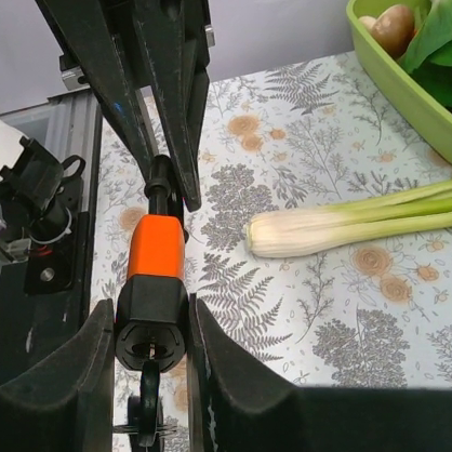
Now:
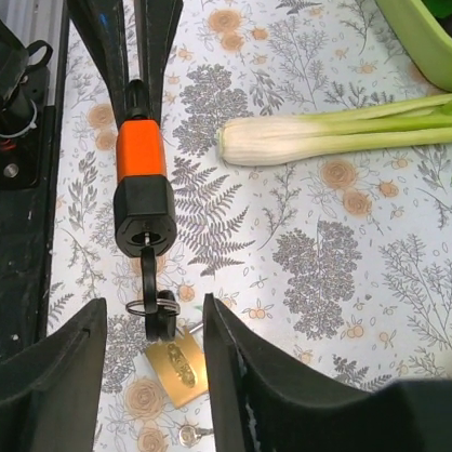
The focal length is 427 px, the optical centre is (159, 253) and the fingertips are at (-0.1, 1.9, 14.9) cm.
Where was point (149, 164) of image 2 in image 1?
[163, 264]
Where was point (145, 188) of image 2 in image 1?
[155, 290]
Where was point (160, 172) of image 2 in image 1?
[174, 273]
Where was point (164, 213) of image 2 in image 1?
[173, 322]
